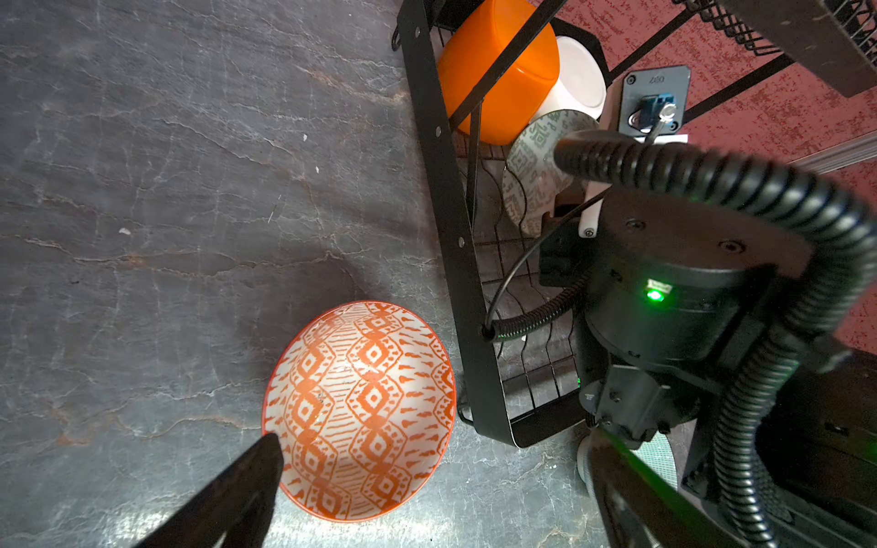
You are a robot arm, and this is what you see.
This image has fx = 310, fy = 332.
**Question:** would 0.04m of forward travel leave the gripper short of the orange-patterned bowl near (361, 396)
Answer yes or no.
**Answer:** Yes.

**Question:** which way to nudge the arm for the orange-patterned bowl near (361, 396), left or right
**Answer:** Left.

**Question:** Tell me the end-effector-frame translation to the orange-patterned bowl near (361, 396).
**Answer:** Left by 0.053m, down by 0.092m, forward by 0.106m.

